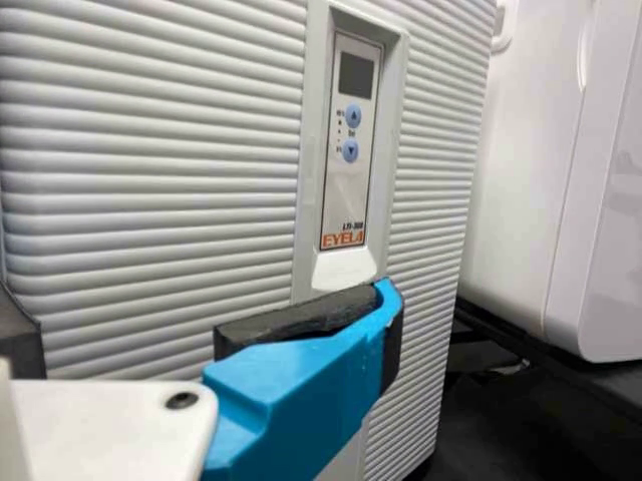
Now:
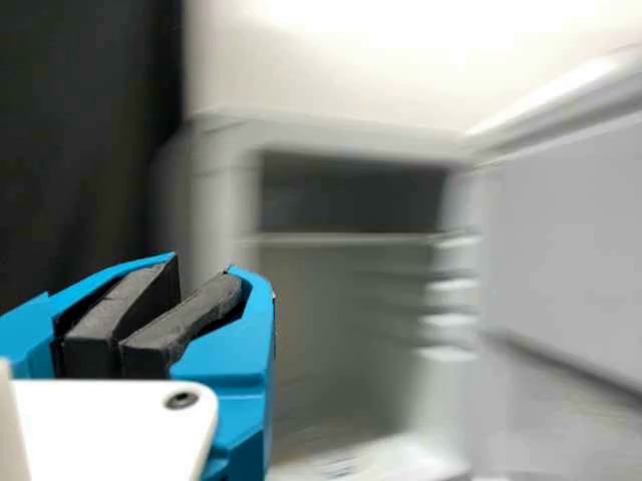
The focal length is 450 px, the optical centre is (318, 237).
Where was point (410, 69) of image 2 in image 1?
out of view
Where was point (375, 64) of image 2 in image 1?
out of view
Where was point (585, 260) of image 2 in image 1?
[587, 147]
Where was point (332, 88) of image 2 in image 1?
out of view
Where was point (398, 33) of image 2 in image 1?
out of view
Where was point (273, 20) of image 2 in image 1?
out of view
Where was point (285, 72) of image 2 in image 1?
out of view
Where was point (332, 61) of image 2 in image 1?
out of view
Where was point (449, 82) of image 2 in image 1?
out of view
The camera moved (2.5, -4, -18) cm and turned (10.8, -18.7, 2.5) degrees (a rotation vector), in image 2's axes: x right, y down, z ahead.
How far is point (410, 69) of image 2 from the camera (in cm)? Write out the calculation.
Match in image 1: out of view, so can't triangulate
Estimated depth ≈ 55.4 cm
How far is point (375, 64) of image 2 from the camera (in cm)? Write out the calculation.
Match in image 1: out of view, so can't triangulate
Estimated depth ≈ 55.1 cm
